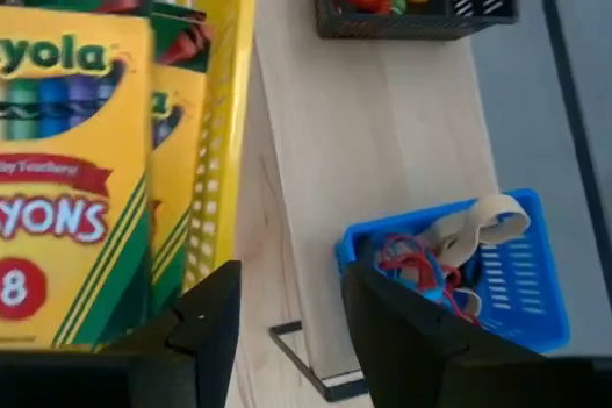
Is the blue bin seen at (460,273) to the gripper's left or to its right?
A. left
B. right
B
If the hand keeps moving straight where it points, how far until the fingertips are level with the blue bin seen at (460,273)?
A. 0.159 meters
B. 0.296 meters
A
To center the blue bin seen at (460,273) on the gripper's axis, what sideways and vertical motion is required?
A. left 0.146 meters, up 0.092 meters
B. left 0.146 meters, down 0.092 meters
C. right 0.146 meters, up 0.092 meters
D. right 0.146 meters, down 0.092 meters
D
